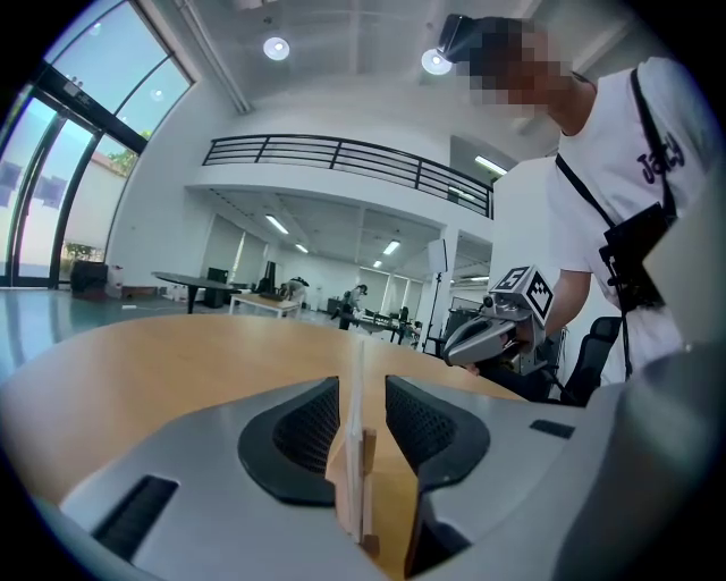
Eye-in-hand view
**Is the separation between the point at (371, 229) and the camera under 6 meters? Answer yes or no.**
Yes

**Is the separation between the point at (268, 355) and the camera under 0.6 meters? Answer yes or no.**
Yes

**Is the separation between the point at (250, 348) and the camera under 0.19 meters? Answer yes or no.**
No

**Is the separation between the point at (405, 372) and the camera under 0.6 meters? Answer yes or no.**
Yes

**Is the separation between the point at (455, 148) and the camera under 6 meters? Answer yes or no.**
Yes

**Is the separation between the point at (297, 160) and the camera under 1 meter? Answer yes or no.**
No

